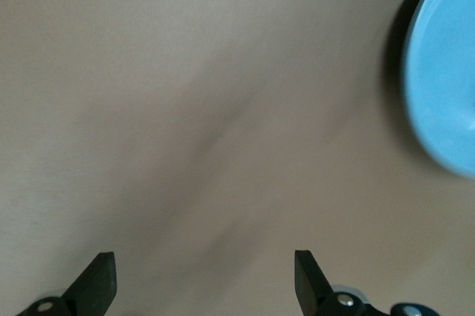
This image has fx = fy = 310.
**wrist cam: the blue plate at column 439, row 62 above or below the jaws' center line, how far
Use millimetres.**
up 117

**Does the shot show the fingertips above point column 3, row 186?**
no

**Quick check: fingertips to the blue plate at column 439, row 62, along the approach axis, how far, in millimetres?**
91

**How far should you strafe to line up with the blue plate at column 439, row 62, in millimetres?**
right 184

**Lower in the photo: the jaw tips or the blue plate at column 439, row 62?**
the jaw tips

